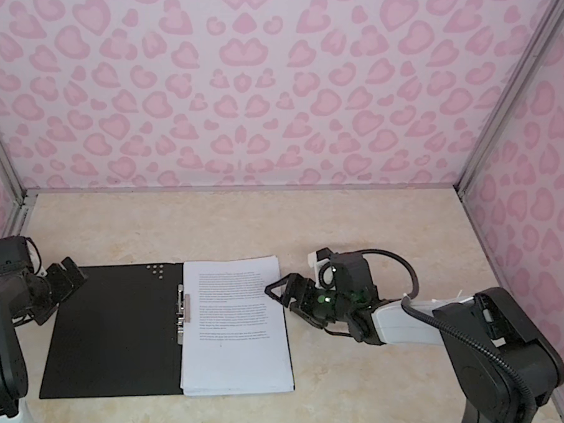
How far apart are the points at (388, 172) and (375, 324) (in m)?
0.620
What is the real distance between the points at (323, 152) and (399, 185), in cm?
24.3
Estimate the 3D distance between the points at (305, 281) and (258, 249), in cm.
24.2
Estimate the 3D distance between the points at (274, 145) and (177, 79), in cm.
29.7
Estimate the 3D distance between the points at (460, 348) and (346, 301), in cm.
30.6
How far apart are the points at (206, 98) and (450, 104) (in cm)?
56.4
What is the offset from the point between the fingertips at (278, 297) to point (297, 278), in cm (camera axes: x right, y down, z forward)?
2.6, -4.9, -8.3
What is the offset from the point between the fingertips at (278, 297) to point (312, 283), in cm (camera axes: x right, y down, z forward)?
5.3, -4.0, -8.4
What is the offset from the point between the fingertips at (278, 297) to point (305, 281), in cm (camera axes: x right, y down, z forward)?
4.0, -4.3, -9.3
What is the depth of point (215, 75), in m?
1.026
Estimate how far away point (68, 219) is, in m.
1.191
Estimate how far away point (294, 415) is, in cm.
86.5
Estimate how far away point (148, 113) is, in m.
1.097
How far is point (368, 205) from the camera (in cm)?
120.0
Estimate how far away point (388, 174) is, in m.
1.236
